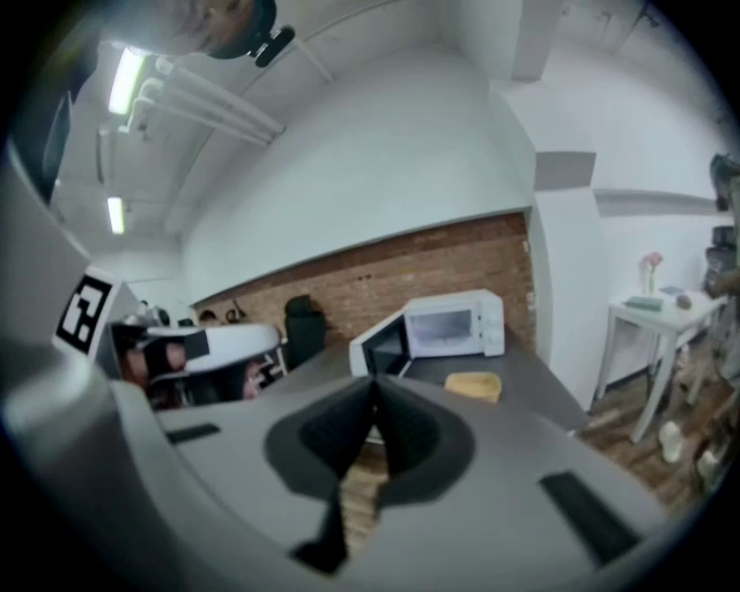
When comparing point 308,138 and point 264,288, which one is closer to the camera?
point 308,138

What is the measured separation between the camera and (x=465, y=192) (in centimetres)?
80.6

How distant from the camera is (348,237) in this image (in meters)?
1.089

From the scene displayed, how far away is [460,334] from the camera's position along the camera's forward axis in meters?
0.838

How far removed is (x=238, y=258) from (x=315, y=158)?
131.1 cm

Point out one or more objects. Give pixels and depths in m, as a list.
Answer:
- yellow food container (473,385): 0.498 m
- white microwave (452,323): 0.856 m

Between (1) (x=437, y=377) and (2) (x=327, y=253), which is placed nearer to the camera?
(1) (x=437, y=377)

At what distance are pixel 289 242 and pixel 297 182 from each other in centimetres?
49.5

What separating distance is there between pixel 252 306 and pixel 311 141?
1.823 meters

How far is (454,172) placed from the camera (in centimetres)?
80.8

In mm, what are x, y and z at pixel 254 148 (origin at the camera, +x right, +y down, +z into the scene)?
(-1329, -1600, 1391)

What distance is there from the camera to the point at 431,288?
107.2 centimetres

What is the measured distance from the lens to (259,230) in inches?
55.91

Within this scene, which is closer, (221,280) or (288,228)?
(288,228)

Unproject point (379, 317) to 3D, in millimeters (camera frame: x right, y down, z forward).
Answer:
(44, 186, 1229)

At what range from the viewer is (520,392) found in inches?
15.14

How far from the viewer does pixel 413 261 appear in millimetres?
1094

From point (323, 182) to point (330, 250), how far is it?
0.516 metres
